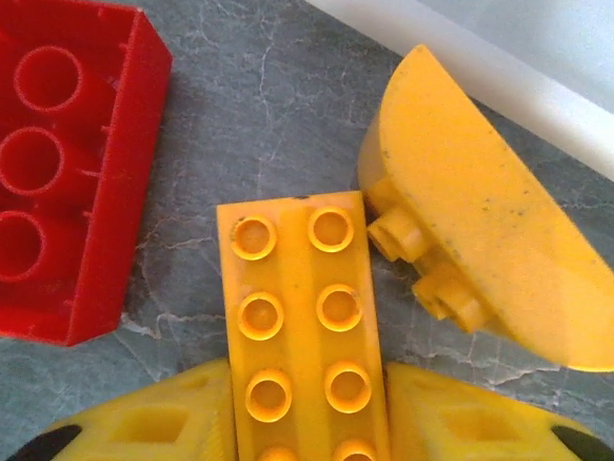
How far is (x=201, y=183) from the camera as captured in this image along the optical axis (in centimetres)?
9.8

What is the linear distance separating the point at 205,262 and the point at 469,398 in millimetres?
62

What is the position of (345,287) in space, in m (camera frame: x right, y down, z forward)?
(0.008, 0.011, 0.081)

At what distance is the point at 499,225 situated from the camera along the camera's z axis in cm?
6.5

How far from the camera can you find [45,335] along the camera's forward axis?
0.073m

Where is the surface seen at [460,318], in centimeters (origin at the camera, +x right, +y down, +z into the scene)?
(2.6, 1.5, 6.8)

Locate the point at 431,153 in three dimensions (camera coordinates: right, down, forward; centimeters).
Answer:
(2.0, -1.2, 6.6)

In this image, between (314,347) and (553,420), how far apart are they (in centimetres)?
4.3

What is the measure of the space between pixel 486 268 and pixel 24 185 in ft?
0.276

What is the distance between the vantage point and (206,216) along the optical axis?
9.7 cm

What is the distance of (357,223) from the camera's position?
0.278 feet

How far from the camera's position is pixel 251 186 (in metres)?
0.098

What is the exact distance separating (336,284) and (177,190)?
44 mm

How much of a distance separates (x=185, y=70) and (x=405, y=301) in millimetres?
76

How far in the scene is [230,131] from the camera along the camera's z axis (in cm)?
9.8

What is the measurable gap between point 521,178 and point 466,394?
3.9 centimetres

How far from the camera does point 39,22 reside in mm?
80

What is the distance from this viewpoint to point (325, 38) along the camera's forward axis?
0.100 metres
